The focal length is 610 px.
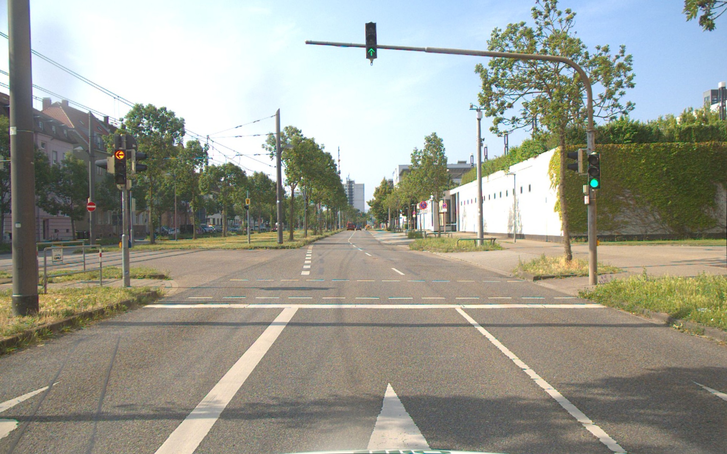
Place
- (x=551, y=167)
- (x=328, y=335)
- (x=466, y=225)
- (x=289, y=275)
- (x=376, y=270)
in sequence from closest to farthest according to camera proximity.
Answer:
(x=328, y=335)
(x=289, y=275)
(x=376, y=270)
(x=551, y=167)
(x=466, y=225)

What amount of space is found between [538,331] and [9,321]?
7742 mm

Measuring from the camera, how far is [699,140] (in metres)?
38.8

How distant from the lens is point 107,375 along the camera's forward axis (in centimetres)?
629

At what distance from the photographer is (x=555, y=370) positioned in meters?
6.62

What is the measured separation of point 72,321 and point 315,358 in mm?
4194

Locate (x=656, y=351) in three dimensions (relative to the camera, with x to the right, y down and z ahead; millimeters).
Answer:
(3506, 1495, 7467)

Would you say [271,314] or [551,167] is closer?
[271,314]

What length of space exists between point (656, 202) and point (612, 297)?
29636 millimetres

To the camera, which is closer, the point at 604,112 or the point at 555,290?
the point at 555,290

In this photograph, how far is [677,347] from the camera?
7.79 m

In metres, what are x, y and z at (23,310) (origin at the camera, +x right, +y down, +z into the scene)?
(-5.28, 1.26, 9.31)

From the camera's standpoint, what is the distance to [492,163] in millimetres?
58770

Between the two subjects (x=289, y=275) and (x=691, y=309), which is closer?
(x=691, y=309)

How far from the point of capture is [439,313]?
10745 millimetres

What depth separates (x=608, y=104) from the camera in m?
17.0

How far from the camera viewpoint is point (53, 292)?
12459mm

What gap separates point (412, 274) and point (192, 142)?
4718 cm

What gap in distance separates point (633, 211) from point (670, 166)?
11.5 feet

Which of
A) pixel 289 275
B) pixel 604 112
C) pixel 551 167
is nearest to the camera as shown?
pixel 604 112

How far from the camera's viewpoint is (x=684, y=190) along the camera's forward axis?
3820 cm

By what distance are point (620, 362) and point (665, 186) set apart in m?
35.3

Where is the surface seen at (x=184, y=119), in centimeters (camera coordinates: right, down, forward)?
(-1509, -808, 4997)
